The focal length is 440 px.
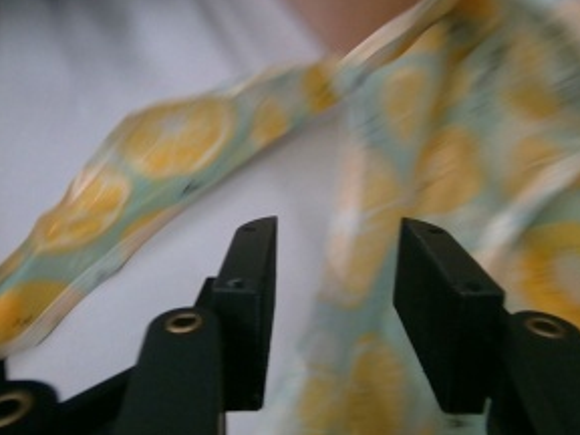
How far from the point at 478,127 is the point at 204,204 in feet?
0.41

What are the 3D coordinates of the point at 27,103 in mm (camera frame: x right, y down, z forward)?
(-147, -64, 245)

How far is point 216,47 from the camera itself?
0.822 feet

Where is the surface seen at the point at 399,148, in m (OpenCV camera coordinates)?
(0.045, -0.028, 0.178)

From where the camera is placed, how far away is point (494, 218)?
0.17 meters

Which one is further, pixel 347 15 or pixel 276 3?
pixel 276 3

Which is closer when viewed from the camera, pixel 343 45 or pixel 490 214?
pixel 490 214

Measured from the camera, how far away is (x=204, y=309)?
0.244ft

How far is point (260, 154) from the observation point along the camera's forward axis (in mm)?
205

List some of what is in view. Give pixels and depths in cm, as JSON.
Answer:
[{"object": "bag", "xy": [572, 228], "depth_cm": 16.2}]

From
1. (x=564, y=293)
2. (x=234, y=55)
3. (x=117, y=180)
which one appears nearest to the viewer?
(x=564, y=293)

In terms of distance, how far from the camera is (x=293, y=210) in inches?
7.32

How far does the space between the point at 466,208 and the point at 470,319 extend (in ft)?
0.37

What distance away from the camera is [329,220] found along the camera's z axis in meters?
0.18

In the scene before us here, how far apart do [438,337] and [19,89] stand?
0.27m

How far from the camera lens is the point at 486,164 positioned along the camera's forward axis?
18.0cm

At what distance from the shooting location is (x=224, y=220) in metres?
0.19

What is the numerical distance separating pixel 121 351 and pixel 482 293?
137 millimetres
